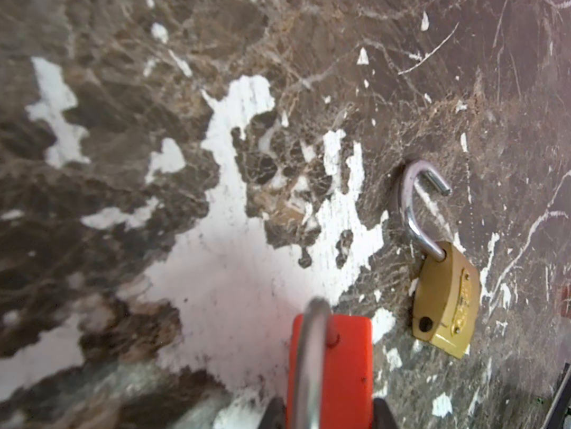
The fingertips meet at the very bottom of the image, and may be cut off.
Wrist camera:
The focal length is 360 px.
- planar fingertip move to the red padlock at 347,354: 0.6 centimetres to the right, 1.9 centimetres up
